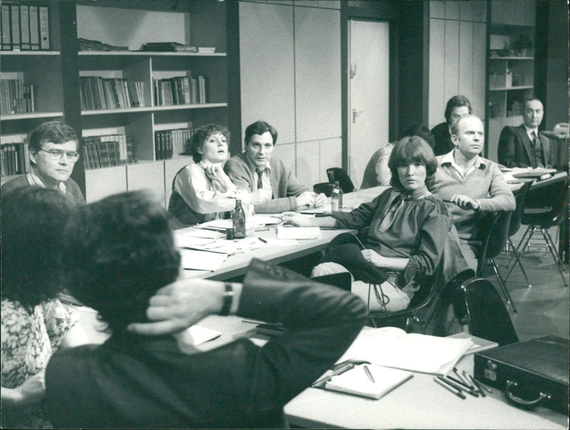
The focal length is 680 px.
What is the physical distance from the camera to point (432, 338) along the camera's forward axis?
2152 millimetres

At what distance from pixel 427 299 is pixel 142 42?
367cm

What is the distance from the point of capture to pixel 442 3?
8859 mm

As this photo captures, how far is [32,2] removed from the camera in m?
4.74

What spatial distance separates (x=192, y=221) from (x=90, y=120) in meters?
1.86

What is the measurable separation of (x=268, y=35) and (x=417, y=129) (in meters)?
1.94

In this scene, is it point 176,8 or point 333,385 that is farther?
point 176,8

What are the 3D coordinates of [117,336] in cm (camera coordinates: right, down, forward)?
(-30, 21, 119)

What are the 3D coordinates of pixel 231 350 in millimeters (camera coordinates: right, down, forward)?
(-94, 239, 1195)

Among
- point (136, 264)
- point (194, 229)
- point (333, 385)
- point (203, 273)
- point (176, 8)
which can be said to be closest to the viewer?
point (136, 264)

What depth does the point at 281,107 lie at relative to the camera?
22.4 ft

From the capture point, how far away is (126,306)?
1179 mm

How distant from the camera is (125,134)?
5.77m

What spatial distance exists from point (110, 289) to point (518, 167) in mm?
5757

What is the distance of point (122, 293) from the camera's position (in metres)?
1.17

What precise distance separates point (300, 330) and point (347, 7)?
6944mm

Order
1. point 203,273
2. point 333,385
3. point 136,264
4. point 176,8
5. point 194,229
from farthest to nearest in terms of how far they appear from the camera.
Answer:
point 176,8
point 194,229
point 203,273
point 333,385
point 136,264

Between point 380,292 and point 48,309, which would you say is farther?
point 380,292

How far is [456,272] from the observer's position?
3.38 metres

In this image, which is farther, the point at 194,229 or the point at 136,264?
the point at 194,229

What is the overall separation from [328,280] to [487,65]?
8.38 meters

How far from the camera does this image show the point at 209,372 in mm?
1177

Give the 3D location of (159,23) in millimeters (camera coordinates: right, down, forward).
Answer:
(-1112, -1704, 6012)
